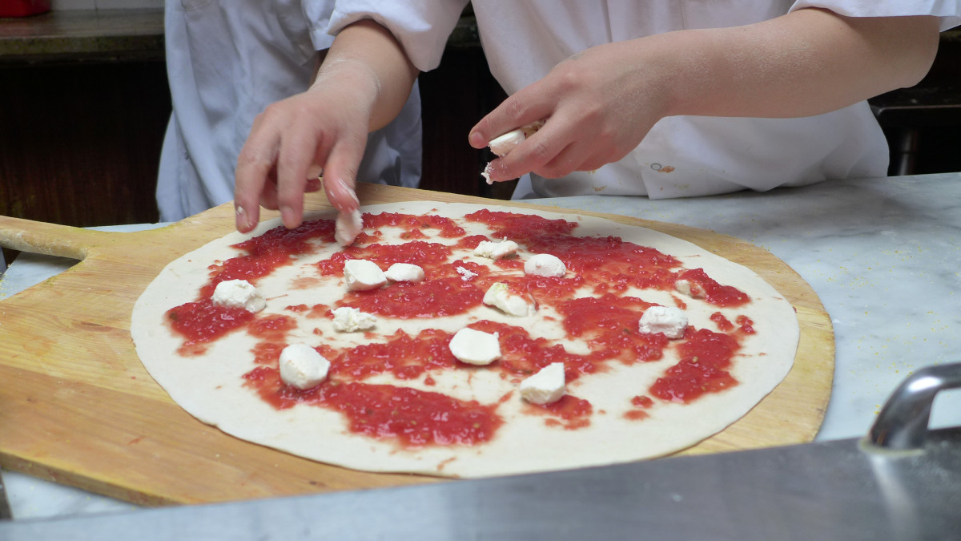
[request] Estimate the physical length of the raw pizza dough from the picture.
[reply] 0.420 m
